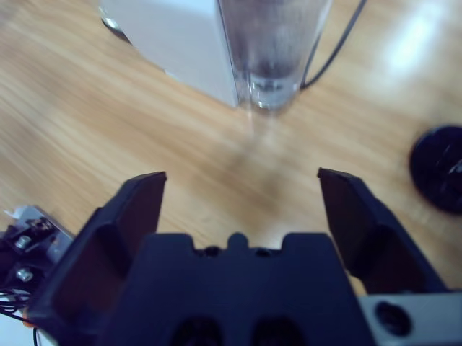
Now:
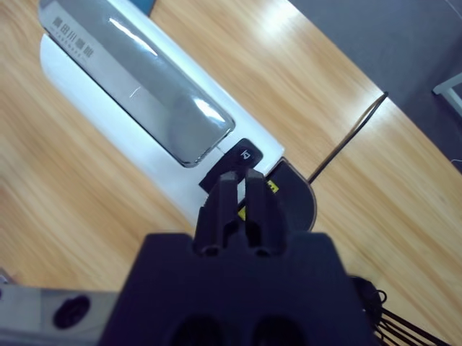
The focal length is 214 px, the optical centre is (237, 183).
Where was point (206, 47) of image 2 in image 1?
out of view
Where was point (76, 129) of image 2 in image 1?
[87, 60]
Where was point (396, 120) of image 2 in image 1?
out of view
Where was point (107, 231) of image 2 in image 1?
[133, 144]
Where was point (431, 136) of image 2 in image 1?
out of view
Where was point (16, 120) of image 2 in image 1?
[36, 70]
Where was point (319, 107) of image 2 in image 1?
out of view
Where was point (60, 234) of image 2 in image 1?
[90, 159]
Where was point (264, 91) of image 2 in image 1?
out of view
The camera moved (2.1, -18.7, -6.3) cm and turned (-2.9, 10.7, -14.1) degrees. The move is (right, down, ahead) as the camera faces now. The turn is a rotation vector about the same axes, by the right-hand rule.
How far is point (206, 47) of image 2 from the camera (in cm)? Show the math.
Same point in image 1: out of view, so can't triangulate
Estimated depth: about 38.7 cm
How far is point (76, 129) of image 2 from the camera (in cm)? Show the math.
Same point in image 1: (87, 60)
Lens distortion: small
With the camera's turn undone = (87, 60) rotated by (2.9, -10.7, 14.1) degrees = (56, -21)
Disparity in y = -21 - 129 = -150 px
Pixels from centre = -21 - 183 = -204 px
Depth = (focal length * move down - pixels from centre * move ahead) / disparity = (214 * (-18.7) - (-204) * (-6.3)) / (-150) = (-4001.8 - 1285.2) / (-150) = -5287 / (-150) = 35.2 cm
